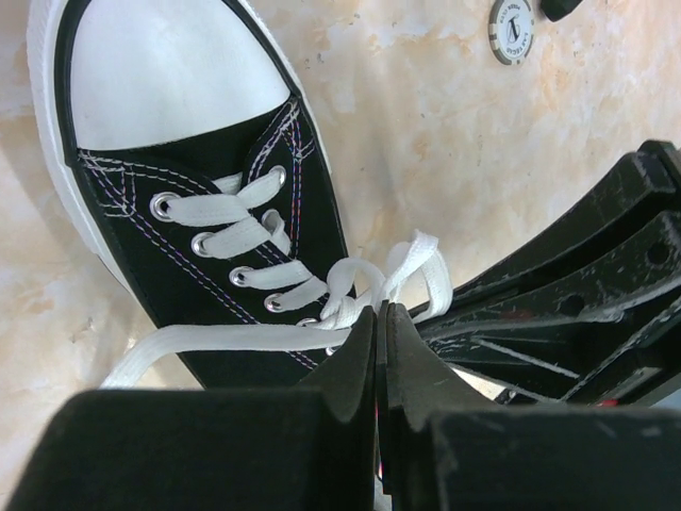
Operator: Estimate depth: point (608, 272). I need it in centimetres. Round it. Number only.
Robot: 15
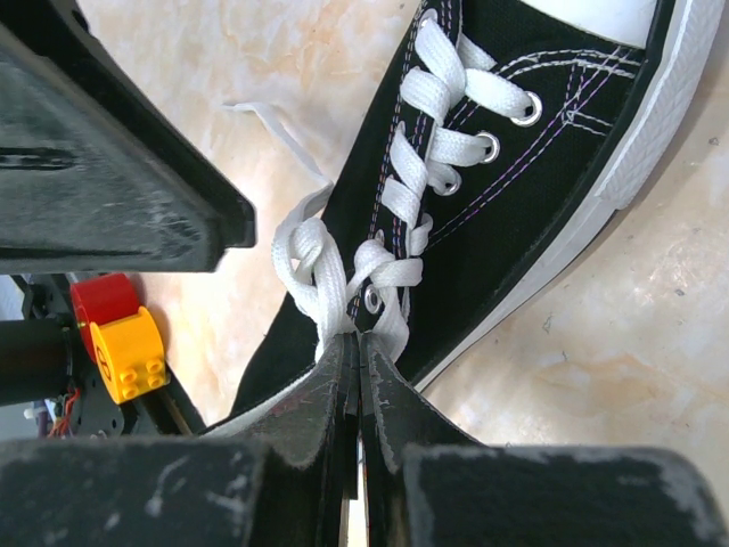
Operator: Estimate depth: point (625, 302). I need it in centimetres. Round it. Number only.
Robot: 15
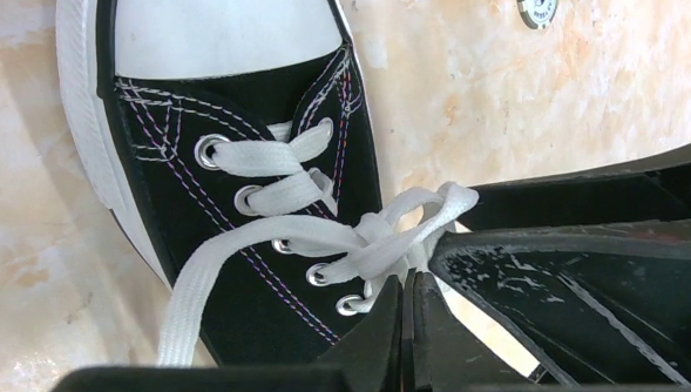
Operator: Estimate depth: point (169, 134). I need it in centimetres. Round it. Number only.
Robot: 13
